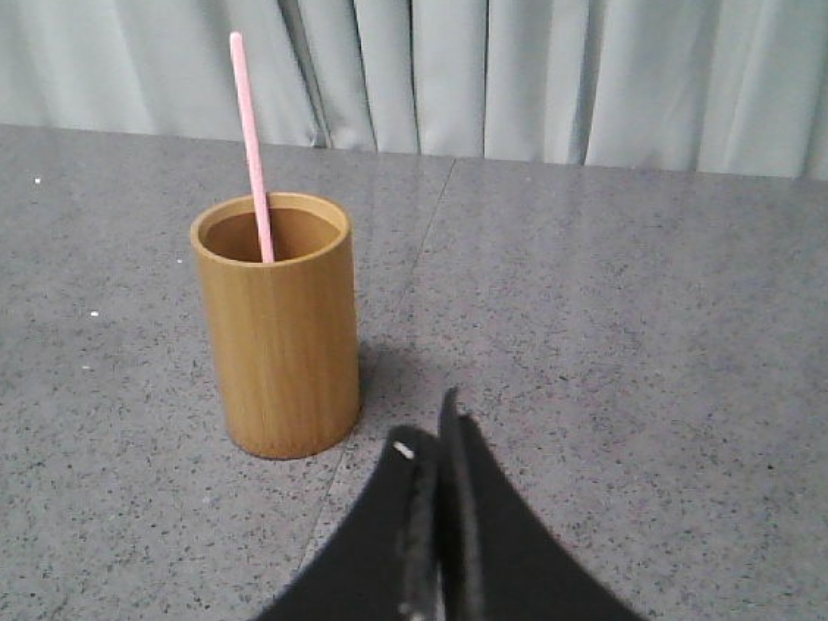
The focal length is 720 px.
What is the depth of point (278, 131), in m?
0.817
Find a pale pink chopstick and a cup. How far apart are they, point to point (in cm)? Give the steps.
Pale pink chopstick: at (238, 55), depth ≈ 36.5 cm
Cup: at (281, 316), depth ≈ 35.5 cm
Offset across the image ≈ 13.3 cm
Depth offset = 36.5 - 35.5 = 1.0 cm
Distance = √(offset across the image² + depth offset²) = √(13.3² + 1.0²) = 13.3 cm
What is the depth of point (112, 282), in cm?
57.1
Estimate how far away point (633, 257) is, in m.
0.601
